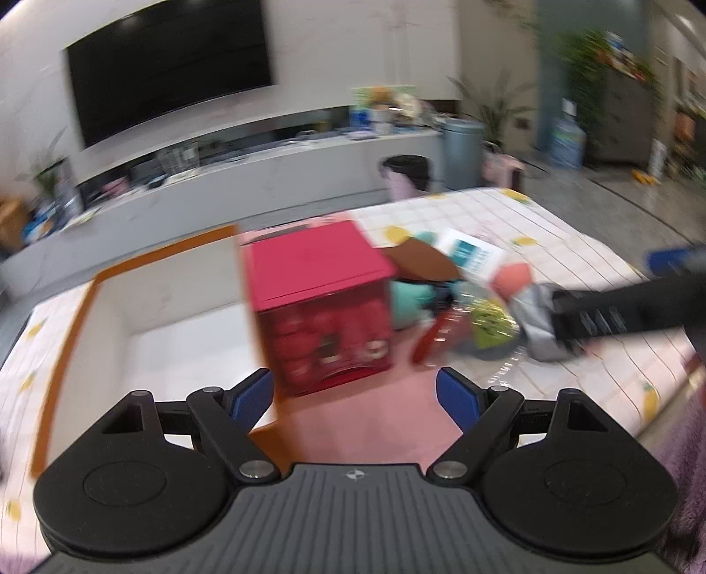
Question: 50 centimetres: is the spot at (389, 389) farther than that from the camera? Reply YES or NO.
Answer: NO

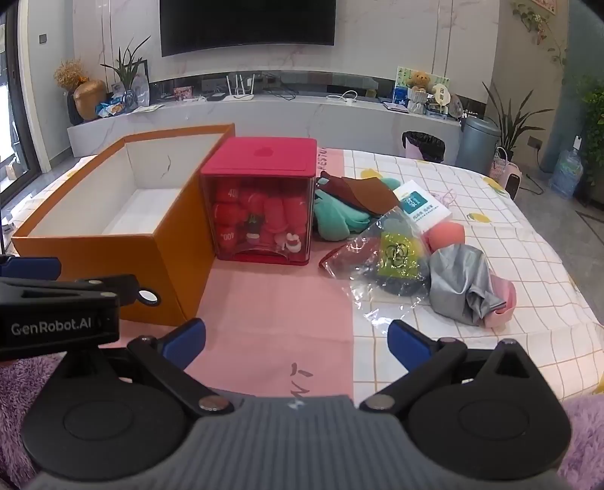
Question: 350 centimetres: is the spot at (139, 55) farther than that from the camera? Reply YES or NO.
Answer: NO

